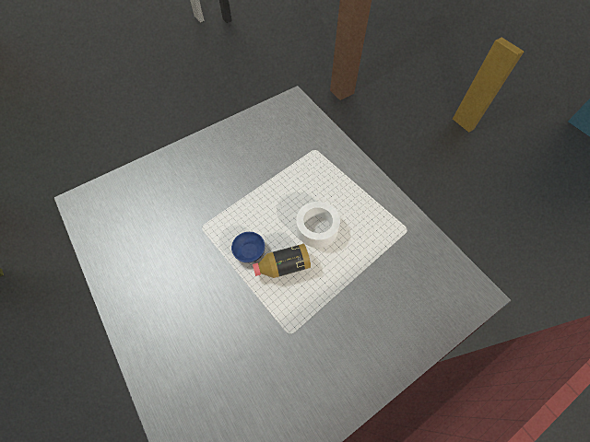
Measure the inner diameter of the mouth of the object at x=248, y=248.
8 centimeters
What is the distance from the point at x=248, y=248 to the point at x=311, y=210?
19 centimeters
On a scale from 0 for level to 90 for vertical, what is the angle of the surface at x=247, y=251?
1 degree
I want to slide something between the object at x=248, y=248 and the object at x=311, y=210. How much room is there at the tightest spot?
9 centimeters
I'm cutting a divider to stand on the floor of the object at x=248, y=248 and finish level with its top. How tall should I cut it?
3 centimeters
